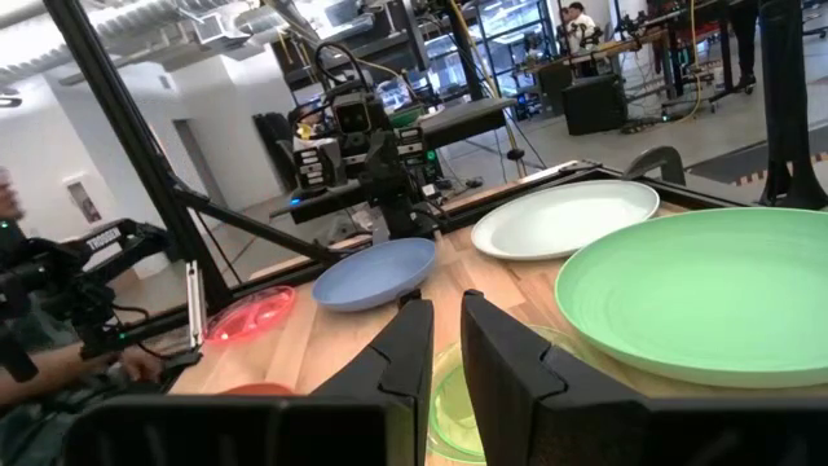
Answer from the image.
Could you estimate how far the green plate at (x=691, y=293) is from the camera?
38.3 centimeters
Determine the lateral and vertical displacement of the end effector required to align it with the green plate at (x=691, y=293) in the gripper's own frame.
Right 24.6 centimeters; down 12.9 centimeters
